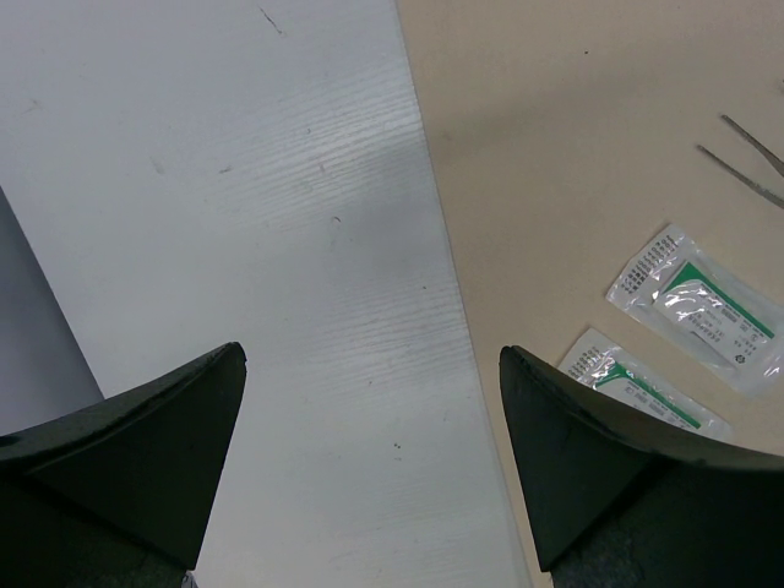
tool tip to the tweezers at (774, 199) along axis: 15.0 centimeters.
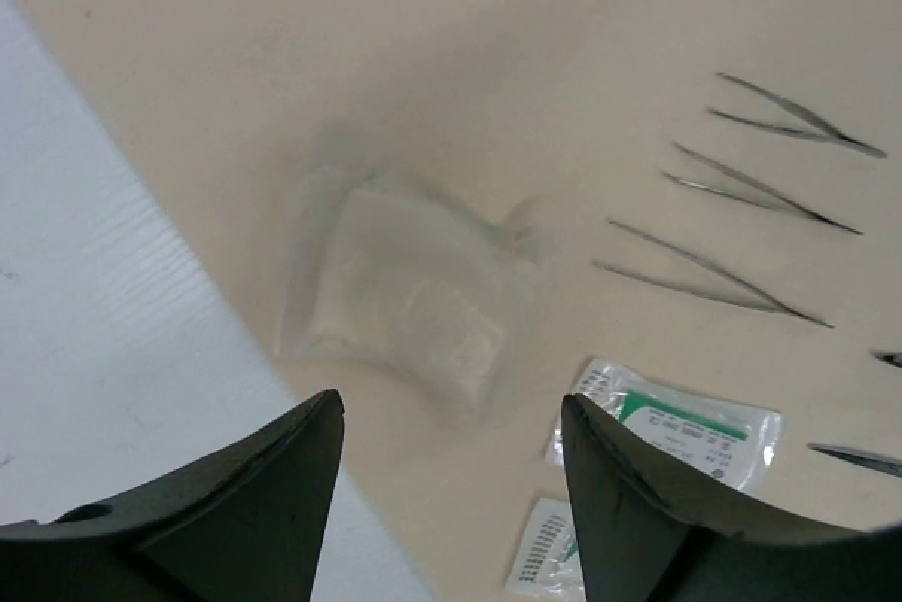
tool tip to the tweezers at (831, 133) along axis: 17.7 centimeters.
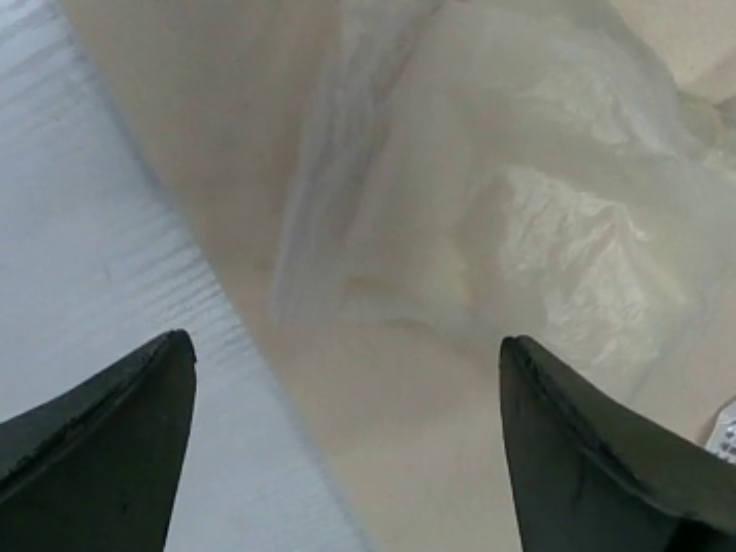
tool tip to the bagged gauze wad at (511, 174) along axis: 5.7 centimeters.
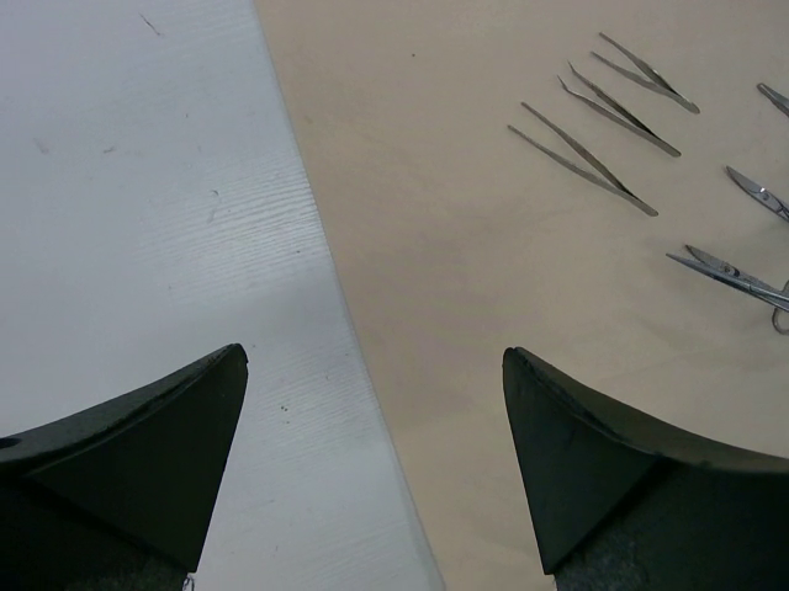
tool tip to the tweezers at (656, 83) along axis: 28.9 centimeters.
